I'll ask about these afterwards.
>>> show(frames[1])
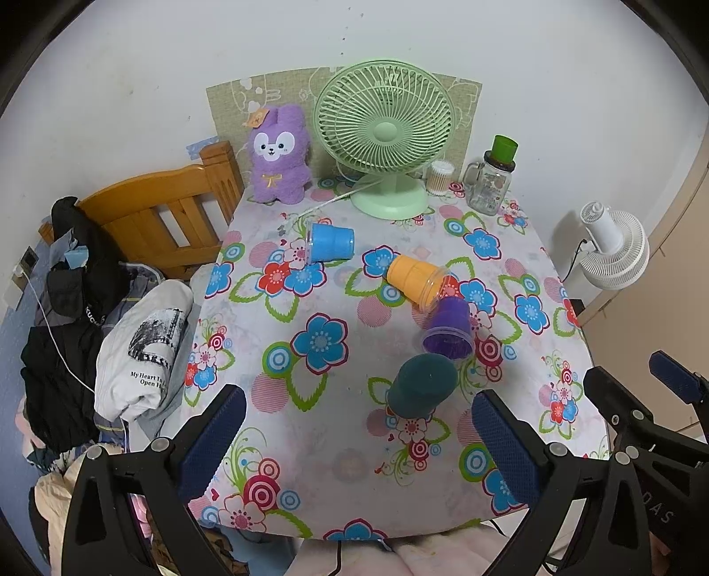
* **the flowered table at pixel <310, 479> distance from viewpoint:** 30 cm
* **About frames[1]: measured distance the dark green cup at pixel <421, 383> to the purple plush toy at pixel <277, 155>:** 50 cm
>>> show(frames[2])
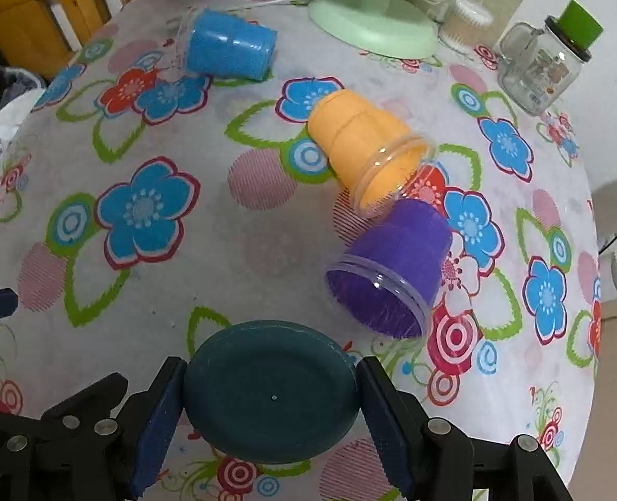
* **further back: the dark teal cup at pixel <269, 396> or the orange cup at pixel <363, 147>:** The orange cup
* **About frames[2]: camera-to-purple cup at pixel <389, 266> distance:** 16 cm
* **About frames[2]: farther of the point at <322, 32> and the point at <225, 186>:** The point at <322, 32>
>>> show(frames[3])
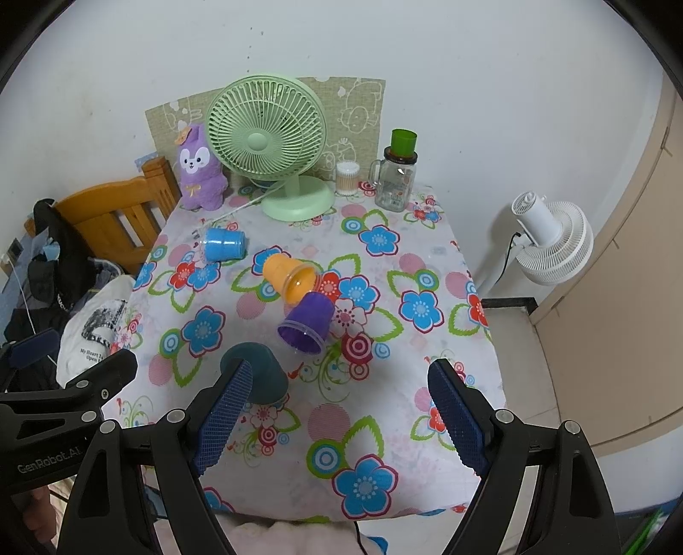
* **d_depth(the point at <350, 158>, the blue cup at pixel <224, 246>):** 16 cm
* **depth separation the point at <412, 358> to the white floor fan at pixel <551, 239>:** 17 cm
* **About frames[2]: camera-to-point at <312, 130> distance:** 24 cm
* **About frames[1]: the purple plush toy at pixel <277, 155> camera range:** 48 cm
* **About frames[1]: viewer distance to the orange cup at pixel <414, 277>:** 39 cm
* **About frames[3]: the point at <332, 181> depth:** 66 cm
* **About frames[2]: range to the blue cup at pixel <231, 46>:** 24 cm
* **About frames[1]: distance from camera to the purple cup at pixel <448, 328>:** 33 cm
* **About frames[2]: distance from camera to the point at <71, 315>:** 19 cm
